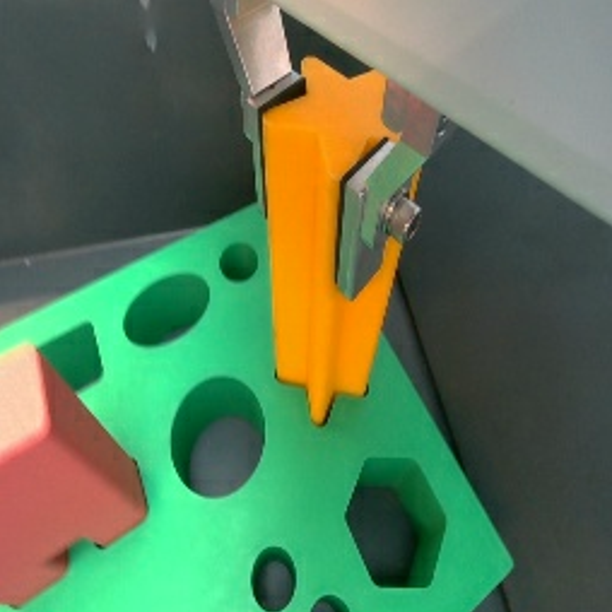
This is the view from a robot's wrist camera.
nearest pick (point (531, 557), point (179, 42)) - point (531, 557)
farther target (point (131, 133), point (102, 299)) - point (131, 133)
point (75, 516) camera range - 151mm
